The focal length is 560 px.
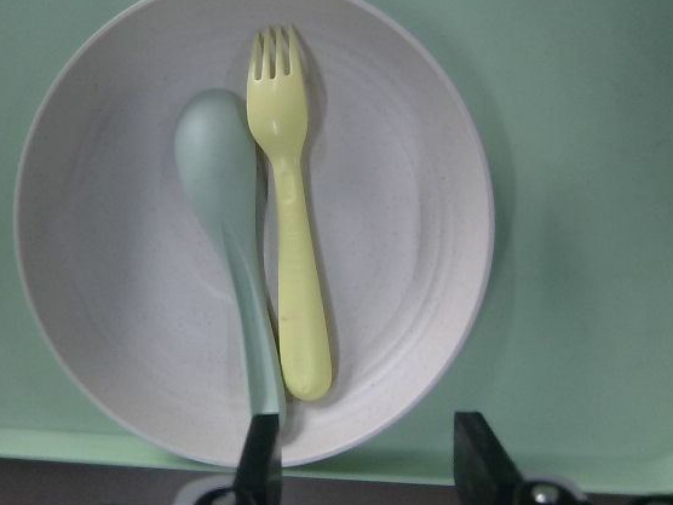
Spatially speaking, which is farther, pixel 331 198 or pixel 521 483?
pixel 331 198

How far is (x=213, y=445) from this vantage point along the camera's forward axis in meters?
0.237

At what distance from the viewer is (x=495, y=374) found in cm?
24.6

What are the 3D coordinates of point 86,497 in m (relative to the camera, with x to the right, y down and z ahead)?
(-0.120, 0.118, 0.269)

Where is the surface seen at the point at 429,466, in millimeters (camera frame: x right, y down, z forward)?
(40, 93, 247)

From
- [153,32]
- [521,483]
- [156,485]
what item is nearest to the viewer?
[521,483]

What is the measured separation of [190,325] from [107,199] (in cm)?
6.8

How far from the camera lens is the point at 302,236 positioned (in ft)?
0.789

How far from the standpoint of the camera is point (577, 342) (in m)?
0.242

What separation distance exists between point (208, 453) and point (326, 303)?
0.079 metres

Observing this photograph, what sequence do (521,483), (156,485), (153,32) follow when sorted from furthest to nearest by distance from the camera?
(156,485) → (153,32) → (521,483)

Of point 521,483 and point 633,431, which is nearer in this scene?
point 521,483

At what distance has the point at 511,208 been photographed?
242 millimetres

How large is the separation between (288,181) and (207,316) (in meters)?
0.072

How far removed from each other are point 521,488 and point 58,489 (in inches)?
9.47

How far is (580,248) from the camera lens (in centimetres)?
24.0

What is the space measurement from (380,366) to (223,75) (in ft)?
0.469

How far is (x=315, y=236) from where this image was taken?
0.810 ft

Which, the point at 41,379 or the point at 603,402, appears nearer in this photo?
the point at 603,402

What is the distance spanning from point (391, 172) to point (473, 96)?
0.048 metres

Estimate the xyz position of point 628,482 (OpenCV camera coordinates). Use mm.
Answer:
(120, 94, 234)

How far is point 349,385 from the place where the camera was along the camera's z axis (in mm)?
242

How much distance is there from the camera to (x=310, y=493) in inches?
10.20
